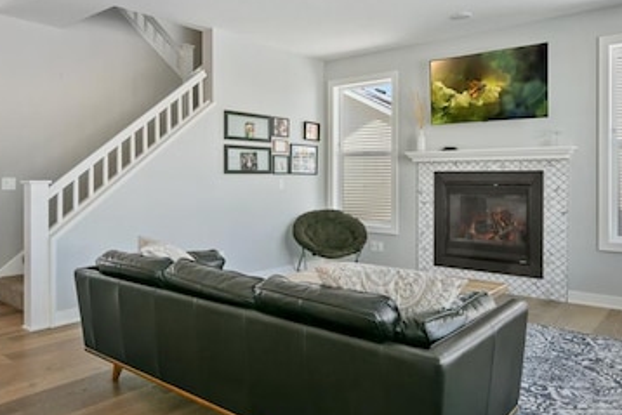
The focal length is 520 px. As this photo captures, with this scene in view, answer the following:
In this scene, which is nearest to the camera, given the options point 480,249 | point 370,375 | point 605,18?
point 370,375

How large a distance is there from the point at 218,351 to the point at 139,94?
4.69 metres

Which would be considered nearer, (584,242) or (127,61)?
(584,242)

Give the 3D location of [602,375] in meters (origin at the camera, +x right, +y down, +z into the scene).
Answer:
(1.71, 0.98, 3.17)

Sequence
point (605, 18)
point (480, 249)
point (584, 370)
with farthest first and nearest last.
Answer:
point (480, 249)
point (605, 18)
point (584, 370)

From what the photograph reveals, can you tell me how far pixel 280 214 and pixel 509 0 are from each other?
11.0 feet

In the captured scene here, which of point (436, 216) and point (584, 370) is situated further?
point (436, 216)

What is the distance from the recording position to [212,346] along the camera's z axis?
2.35m

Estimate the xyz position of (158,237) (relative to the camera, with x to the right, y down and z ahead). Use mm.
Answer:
(-1443, 267, 4962)

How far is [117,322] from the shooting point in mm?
2863

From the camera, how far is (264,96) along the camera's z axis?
592 cm

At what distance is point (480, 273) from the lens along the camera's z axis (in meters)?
5.46

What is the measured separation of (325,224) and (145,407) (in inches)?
146

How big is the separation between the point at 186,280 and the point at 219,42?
358cm

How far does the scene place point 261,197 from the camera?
19.6 ft

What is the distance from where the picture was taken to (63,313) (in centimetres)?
430

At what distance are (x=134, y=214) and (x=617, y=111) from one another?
446cm

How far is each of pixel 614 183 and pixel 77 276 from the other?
444cm

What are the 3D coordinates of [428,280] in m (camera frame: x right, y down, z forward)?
(0.48, 0.29, 2.17)

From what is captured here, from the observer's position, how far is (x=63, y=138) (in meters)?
5.50

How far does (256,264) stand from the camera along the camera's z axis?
235 inches

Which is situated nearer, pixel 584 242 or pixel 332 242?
pixel 584 242

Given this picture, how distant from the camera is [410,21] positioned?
4.99 m
